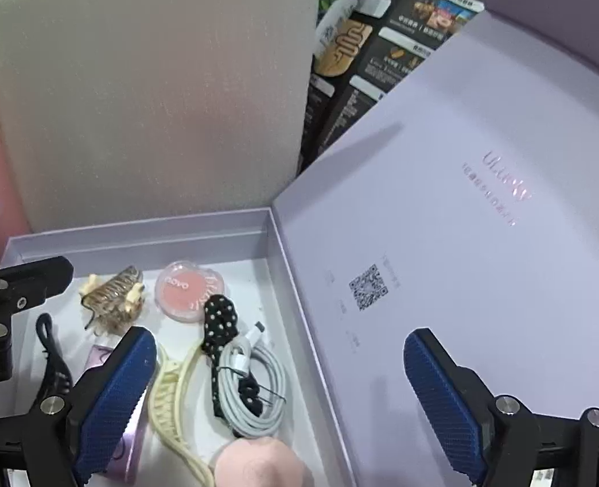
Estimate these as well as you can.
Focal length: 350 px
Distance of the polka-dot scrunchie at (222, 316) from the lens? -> 23.4 centimetres
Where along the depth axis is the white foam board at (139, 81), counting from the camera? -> 19.1 centimetres
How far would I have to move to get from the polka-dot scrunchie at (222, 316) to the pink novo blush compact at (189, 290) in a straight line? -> 4.7 centimetres
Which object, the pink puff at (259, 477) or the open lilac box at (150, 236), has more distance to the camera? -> The open lilac box
